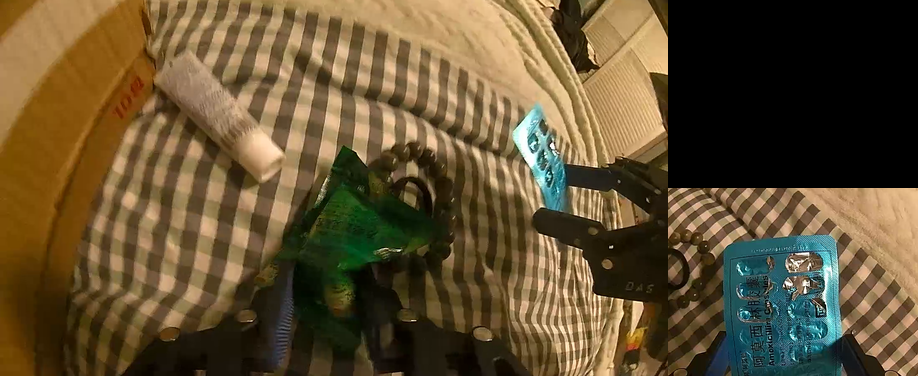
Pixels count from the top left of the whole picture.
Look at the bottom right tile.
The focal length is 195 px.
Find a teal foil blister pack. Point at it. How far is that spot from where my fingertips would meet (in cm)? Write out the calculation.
Where the fingertips would meet: pixel (787, 338), depth ≈ 12.9 cm
Teal foil blister pack: pixel (784, 313), depth ≈ 9.9 cm
Ahead = object depth - fingertip depth = 9.9 - 12.9 = -3.0 cm
Right of the fingertips ≈ -0.2 cm
Down from the fingertips ≈ -2.2 cm
Straight-line distance = √(ahead² + right² + down²) = √((-3.0)² + (-0.2)² + (-2.2)²) = 3.7 cm
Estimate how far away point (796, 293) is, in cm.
10.1
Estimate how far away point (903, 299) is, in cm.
14.2
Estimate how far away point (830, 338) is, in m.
0.100
